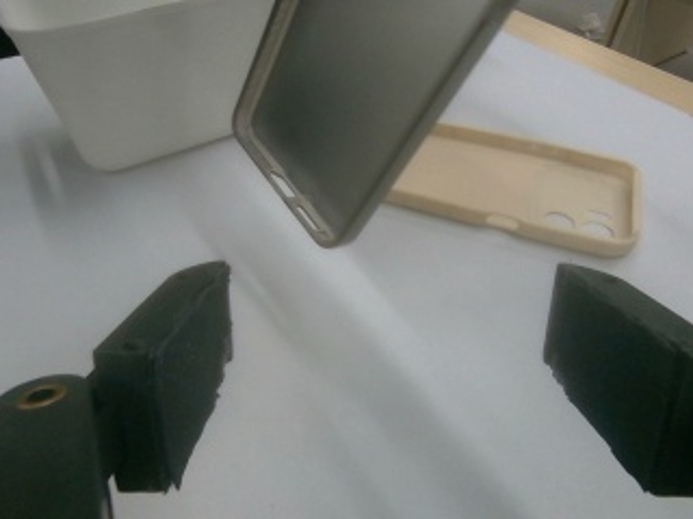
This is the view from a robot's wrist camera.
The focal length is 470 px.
Which is the more faraway one, the beige case near x=525, y=184 or the surface at x=260, y=316? Tell me briefly.

That's the beige case near x=525, y=184.

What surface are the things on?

A white tabletop

what depth is the surface at x=668, y=344 at
No need to be exact. Tell me briefly.

The depth is 7 cm.

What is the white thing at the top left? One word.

Container

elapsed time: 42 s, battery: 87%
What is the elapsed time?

The elapsed time is 42 s.

Would you say the surface at x=315, y=293 sits under 10 cm away from the camera? (yes/no)

no

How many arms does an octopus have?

An octopus has eight arms.

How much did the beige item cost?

I can't tell its price from the photo.

Depth comparison between the surface at x=189, y=362 and the surface at x=81, y=249: which is farther? Tell me briefly.

the surface at x=81, y=249

